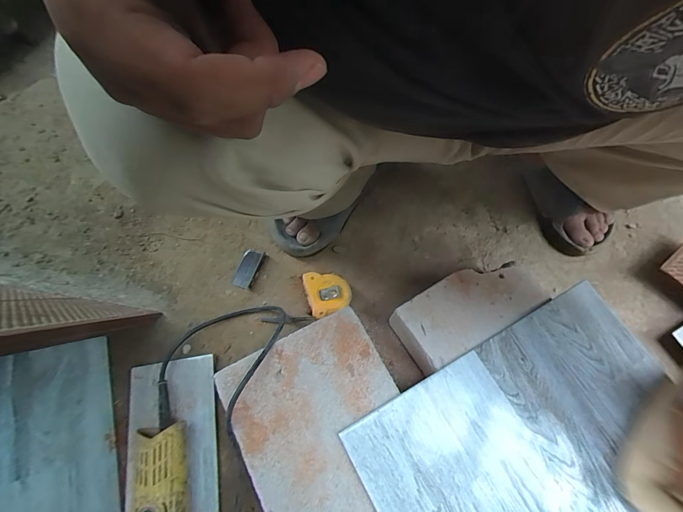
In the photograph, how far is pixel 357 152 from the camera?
27.6cm

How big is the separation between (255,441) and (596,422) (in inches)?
16.05

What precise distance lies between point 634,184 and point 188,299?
68.0 cm

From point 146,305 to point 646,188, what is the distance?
0.751 m

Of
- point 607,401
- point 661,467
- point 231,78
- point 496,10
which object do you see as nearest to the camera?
point 231,78

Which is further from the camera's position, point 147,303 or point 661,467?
point 147,303

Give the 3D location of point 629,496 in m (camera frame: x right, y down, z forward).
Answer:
(0.316, 0.264, 0.388)

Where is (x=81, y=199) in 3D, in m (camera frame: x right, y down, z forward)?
(-0.458, -0.100, 0.625)

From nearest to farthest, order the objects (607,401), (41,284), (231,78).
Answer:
(231,78), (607,401), (41,284)

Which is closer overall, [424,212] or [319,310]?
[319,310]

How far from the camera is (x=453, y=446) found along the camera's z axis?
413 millimetres

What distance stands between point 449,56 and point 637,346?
49.2 cm

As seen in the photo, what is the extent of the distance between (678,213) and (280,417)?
2.499 feet

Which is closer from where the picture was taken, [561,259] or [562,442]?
[562,442]

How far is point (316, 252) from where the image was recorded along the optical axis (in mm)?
586

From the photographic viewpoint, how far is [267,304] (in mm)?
558

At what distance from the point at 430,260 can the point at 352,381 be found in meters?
0.252

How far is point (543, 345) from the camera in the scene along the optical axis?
1.513ft

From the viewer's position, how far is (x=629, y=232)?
619 millimetres

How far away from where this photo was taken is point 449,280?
49.8 cm

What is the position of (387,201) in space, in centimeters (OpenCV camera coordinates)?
(8.3, -9.8, 63.8)

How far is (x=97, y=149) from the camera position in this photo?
0.818 feet

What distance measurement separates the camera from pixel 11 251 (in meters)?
0.585
